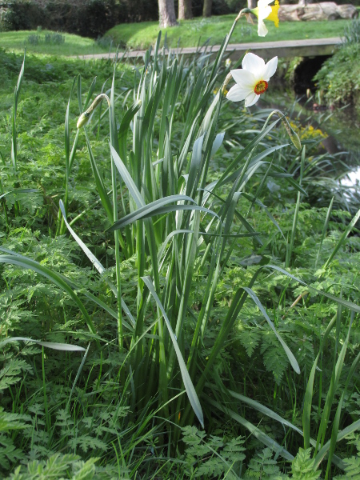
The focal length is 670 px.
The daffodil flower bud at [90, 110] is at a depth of 0.792 m.
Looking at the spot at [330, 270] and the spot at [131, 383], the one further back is the spot at [330, 270].
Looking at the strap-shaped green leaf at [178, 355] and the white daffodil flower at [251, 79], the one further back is the white daffodil flower.
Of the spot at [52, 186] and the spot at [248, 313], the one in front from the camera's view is the spot at [248, 313].
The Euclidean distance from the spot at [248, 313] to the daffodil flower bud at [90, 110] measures 0.314 m.
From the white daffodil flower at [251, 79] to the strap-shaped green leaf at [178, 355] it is 0.338 m.
